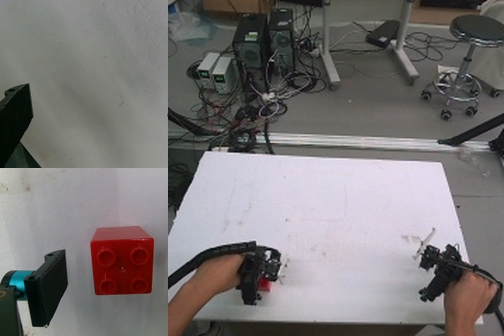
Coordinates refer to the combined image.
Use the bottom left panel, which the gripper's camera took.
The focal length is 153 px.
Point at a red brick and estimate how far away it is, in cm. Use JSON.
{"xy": [122, 260], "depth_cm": 7.3}
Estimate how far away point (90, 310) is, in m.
0.136
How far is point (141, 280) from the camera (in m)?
0.075
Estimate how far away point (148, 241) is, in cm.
7.0
